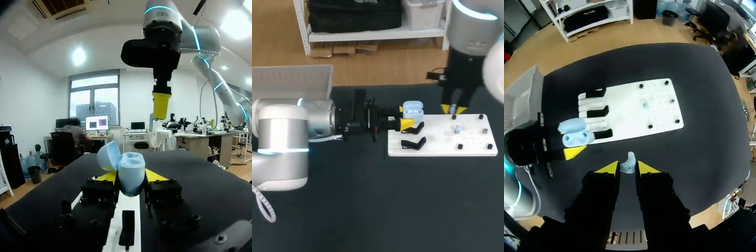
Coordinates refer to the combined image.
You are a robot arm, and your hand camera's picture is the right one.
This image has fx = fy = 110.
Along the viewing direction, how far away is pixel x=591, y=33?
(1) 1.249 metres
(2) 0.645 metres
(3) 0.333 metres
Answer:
1
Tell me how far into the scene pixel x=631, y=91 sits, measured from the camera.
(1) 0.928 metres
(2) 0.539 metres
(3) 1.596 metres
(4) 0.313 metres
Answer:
4
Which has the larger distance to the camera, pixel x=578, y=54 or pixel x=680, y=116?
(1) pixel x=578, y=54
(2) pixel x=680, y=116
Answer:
1
